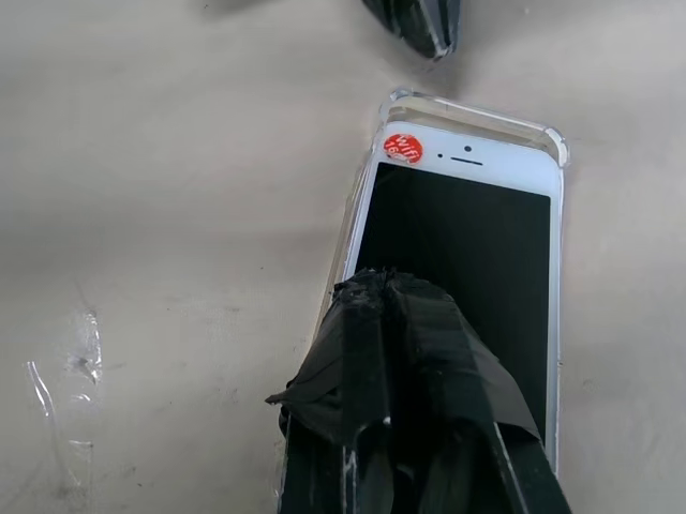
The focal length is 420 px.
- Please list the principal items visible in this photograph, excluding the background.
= Smartphone, clear phone case, round sticker, gripper fingers
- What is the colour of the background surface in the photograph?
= Pale greyish beige
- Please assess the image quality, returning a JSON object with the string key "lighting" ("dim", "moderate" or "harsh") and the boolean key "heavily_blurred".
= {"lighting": "moderate", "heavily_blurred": false}
- what is distance of the spot at pixel (433, 32) to the camera
(in millimeters) Number only.
= 119
